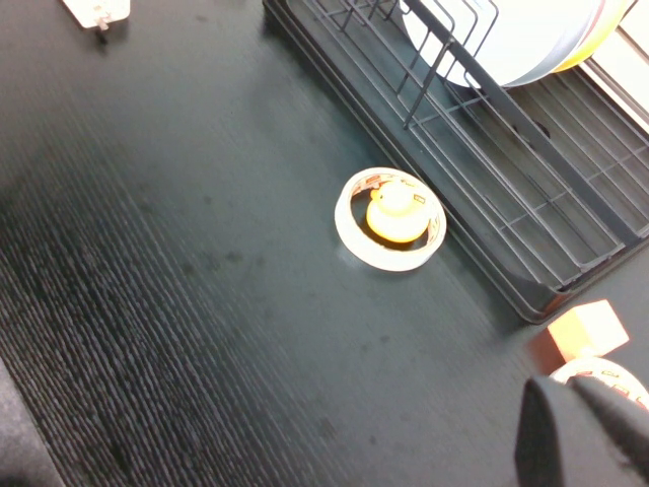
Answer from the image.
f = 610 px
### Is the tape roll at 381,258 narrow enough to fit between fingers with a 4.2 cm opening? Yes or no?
no

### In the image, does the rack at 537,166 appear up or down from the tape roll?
up

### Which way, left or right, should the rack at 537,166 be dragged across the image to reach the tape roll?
left

